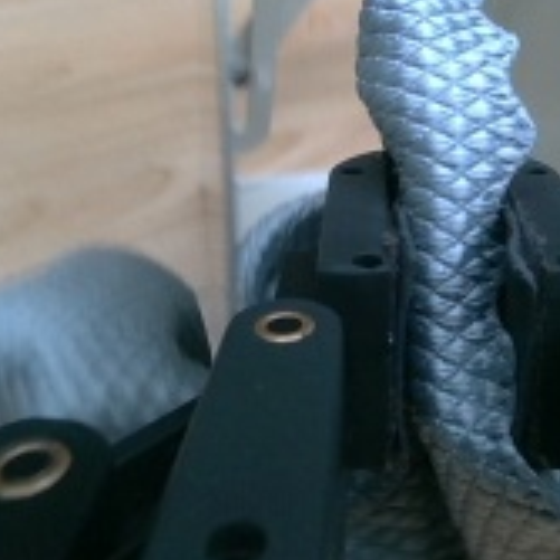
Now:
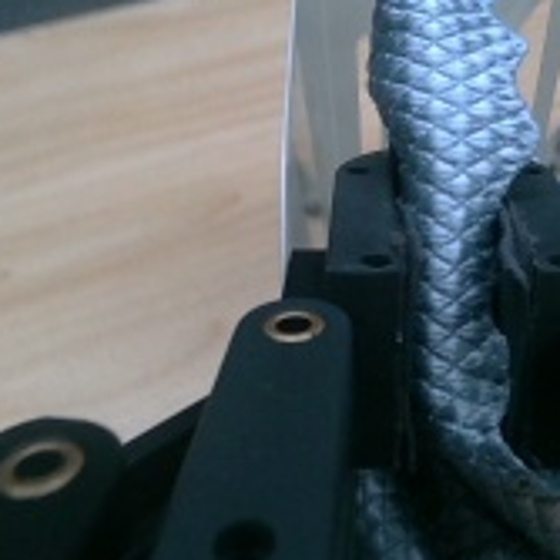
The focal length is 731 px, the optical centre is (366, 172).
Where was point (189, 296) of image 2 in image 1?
[1, 172]
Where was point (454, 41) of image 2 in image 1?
moved
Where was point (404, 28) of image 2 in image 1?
moved
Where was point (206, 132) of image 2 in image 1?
out of view
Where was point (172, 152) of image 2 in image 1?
out of view
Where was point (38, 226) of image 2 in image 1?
out of view
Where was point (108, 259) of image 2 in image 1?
out of view
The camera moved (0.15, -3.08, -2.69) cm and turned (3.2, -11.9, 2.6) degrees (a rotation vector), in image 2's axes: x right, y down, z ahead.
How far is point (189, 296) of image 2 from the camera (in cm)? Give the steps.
Same point in image 1: (1, 172)
Lens distortion: small
With the camera's turn undone = (1, 172) rotated by (-3.2, 11.9, -2.6) degrees = (176, 224)
Shift in y = 224 - 296 = -72 px
Pixels from centre = 224 - 172 = 52 px
Depth = (focal length × move down - pixels from centre × move ahead) / shift = (731 × (-3.08) - 52 × (-2.69)) / (-72) = (-2251.48 - (-139.88)) / (-72) = -2111.6 / (-72) = 29.3 cm
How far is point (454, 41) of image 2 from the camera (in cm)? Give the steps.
Same point in image 1: it moved, so can't triangulate
Estimated depth ≈ 10.4 cm
